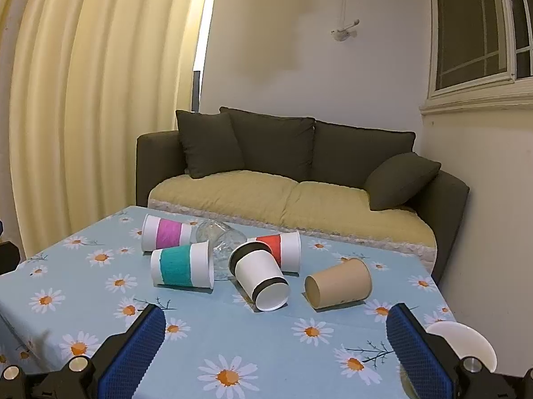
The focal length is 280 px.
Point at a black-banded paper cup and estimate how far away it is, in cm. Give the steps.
Position in the image: (253, 265)
Endpoints: (242, 244), (275, 309)
Span in the image = √((275 − 242)² + (309 − 244)²) = 73 px
Physical span ≈ 10.7 cm
Depth = focal length × physical span ÷ span in the image = 280 × 10.7 ÷ 73 = 41.0 cm
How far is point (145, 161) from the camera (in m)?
1.001
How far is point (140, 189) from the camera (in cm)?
103.9
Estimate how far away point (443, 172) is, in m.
0.916
